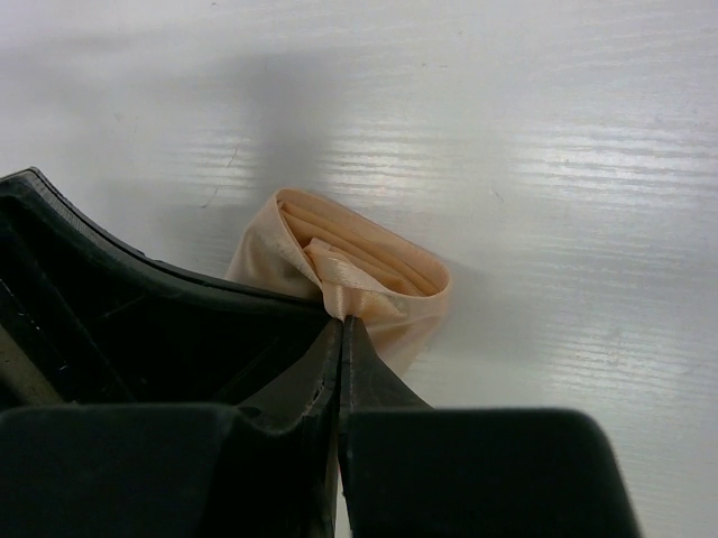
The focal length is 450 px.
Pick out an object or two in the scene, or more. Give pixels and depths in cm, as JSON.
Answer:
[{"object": "facing lip", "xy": [337, 296], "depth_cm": 15.4}]

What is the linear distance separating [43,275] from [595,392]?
0.184m

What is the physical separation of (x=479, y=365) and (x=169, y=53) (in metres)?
0.187

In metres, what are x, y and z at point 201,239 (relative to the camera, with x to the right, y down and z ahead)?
(-0.073, -0.015, 0.203)

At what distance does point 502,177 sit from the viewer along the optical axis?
16.6 cm

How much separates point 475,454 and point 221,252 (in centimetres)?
18.6

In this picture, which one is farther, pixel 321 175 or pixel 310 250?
pixel 321 175

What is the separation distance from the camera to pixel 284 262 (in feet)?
0.542

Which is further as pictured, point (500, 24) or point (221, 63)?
point (221, 63)

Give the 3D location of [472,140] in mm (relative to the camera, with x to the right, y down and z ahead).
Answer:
(42, -49, 166)

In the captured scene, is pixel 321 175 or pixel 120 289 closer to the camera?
pixel 120 289

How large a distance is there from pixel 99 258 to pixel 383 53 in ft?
0.410

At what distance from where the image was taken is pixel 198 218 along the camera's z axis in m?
0.201

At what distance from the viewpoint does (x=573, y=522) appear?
29 mm

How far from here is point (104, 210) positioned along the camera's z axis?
21.3cm

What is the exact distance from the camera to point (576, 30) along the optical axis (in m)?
0.151

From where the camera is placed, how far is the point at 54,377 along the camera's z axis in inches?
3.85

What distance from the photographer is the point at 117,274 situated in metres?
0.105
